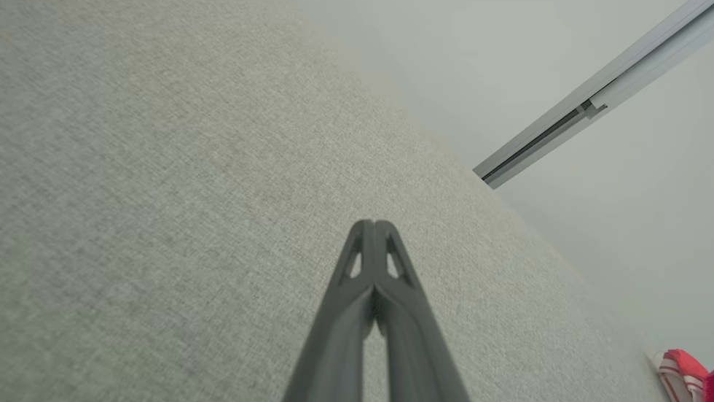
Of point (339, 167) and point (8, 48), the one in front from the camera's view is point (8, 48).
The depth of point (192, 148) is 18.5 cm.
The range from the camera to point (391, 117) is 36.0 cm.
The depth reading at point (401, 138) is 33.9 cm.
